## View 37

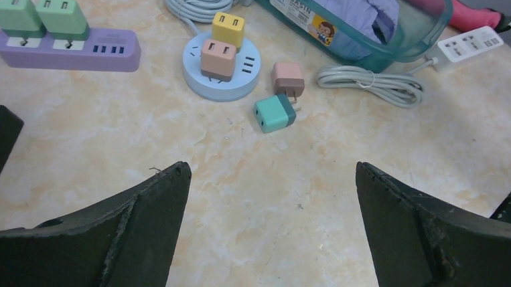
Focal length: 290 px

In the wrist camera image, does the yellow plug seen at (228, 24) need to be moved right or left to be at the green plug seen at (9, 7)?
left
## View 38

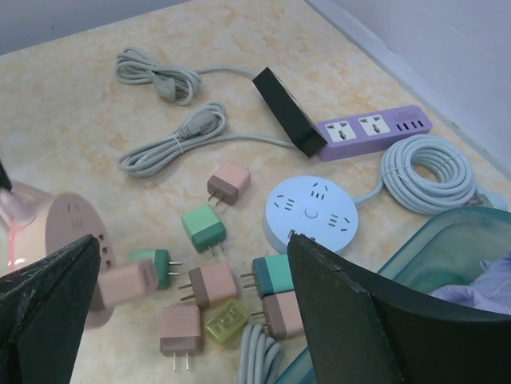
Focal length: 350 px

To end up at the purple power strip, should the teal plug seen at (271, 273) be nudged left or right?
right
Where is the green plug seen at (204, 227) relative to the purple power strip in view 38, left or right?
left
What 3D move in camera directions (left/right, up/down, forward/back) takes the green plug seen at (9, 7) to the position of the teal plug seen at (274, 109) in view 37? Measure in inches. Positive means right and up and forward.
(11.7, -4.4, 2.4)
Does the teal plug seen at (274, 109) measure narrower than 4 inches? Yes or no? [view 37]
Yes
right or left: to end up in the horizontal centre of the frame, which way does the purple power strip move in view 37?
right
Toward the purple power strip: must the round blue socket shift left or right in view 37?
left
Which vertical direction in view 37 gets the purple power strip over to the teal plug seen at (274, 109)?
down
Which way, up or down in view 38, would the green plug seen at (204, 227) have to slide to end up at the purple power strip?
up
